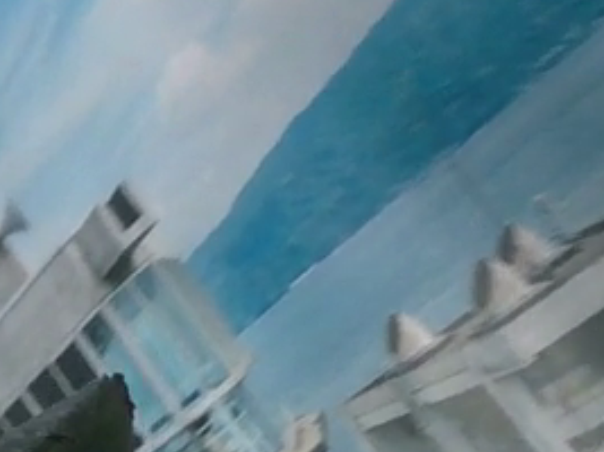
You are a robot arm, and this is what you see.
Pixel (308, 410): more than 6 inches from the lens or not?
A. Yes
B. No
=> A.
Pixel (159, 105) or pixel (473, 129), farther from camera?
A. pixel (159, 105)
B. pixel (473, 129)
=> A.
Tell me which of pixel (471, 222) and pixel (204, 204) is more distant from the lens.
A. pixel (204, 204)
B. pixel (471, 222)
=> A.
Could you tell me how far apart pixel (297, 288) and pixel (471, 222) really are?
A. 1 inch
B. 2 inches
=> B.
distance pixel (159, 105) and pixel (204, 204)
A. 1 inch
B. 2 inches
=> A.
